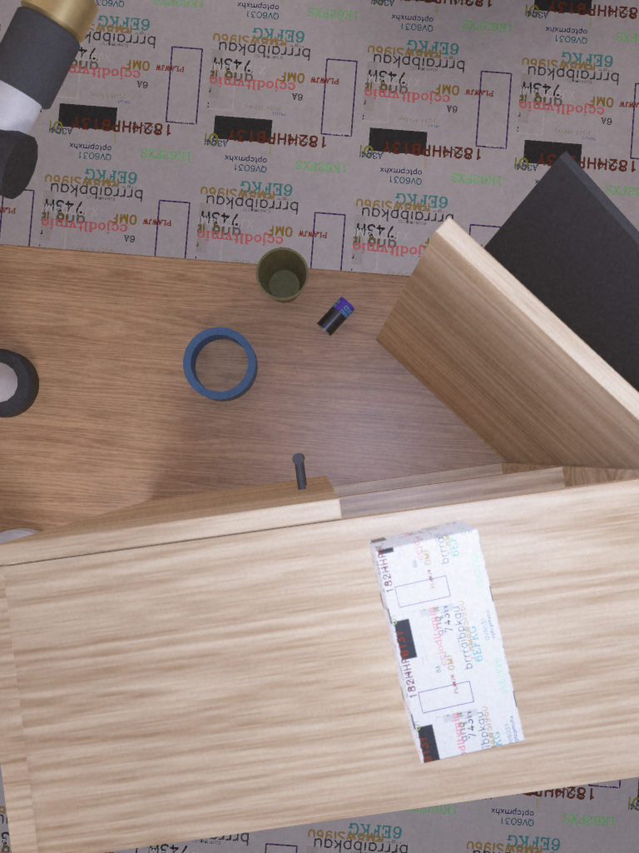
Operator: Less than 940 mm from the camera: is that where the box at x=446, y=640 is?
(A) No
(B) Yes
Robot: B
Operator: Tell me whether the spot at x=141, y=148 is closer to the camera than the spot at x=290, y=285.
(A) Yes
(B) No
Robot: B
Operator: Camera-wise, the spot at x=434, y=388 or the spot at x=310, y=833, which is closer?
(A) the spot at x=434, y=388
(B) the spot at x=310, y=833
Robot: A
Operator: The spot at x=28, y=804 is how far from the camera?
(A) 289 mm
(B) 69 mm
(C) 141 mm
(D) 593 mm
Robot: D
Operator: What's the distance from my viewpoint to the cup at x=282, y=274?
(A) 1202 mm
(B) 679 mm
Robot: A
Operator: how far the box at x=446, y=640 from the cup at x=282, y=274
(A) 490 mm
(B) 764 mm
(C) 1193 mm
Robot: B
Operator: Which is closer to the camera if you compare the spot at x=394, y=595 and the battery at x=335, y=316?
(A) the battery at x=335, y=316
(B) the spot at x=394, y=595
Robot: B
